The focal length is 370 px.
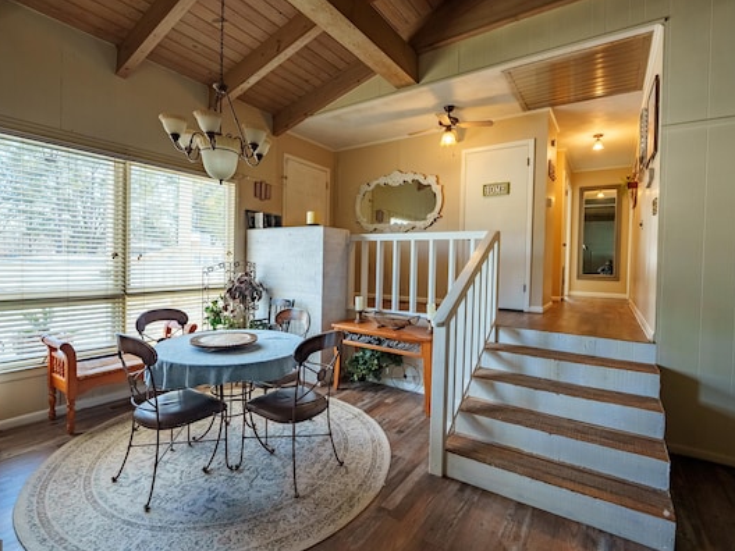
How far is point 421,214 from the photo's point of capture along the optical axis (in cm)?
532

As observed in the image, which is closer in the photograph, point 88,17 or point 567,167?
point 88,17

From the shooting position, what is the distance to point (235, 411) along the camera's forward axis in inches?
132

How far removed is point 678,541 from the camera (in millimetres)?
1922

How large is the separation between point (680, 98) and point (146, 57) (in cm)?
465

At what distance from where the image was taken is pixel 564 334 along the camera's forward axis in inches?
117

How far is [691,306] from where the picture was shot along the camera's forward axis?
8.84 ft

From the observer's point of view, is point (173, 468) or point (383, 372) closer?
point (173, 468)

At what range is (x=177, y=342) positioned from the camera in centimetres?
257

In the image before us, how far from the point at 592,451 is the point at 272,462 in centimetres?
203

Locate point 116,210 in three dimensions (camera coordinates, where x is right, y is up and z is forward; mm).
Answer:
(-2437, 628, 3504)

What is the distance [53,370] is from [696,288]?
500 centimetres

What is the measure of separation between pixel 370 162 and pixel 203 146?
3.70 m

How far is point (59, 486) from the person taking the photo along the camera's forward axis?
7.20 ft

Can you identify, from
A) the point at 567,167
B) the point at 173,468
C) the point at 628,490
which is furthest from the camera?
the point at 567,167

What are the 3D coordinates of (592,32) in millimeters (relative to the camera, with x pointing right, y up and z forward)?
(1808, 1959, 2990)

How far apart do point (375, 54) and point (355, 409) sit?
10.8ft

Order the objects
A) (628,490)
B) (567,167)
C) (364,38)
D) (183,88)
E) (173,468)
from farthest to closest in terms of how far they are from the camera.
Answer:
(567,167) → (183,88) → (364,38) → (173,468) → (628,490)

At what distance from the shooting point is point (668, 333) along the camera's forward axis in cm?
275

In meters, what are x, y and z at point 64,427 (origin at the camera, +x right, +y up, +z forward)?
(-2.46, -1.23, 2.94)

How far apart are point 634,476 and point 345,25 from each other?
364 cm

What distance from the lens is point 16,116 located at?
112 inches
